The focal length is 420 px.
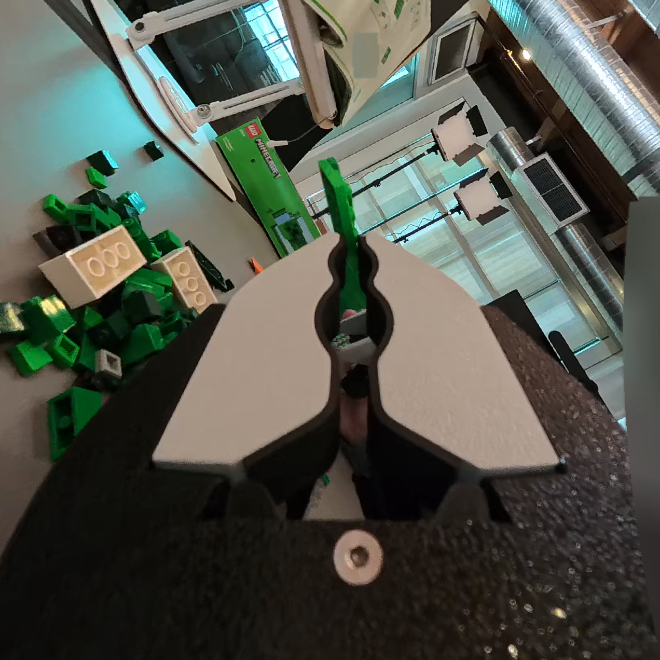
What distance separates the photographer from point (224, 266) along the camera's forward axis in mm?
345

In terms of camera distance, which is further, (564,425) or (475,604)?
(564,425)

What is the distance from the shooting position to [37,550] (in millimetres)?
61

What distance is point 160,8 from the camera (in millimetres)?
2768

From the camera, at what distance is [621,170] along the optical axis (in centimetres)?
256.9

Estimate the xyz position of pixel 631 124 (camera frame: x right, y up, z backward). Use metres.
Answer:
(1.891, 1.302, -2.332)

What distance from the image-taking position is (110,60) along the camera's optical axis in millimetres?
303

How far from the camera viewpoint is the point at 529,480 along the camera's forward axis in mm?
65

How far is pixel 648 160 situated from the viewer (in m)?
2.34

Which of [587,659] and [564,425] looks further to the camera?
[564,425]

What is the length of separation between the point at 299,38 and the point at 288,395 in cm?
42.3

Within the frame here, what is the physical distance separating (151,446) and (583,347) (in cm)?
508.8

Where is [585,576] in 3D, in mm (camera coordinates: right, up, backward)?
(30, -28, -52)

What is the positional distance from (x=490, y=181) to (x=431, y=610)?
274.7cm

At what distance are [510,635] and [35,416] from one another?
112mm

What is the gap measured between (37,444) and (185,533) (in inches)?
2.87

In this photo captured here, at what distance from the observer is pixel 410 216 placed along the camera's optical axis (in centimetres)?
466.8

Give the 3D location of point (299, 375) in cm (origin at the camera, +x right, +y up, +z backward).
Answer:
(-0.5, -0.7, -8.1)

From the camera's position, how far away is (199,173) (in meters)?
0.41

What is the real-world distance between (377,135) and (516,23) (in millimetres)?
2029
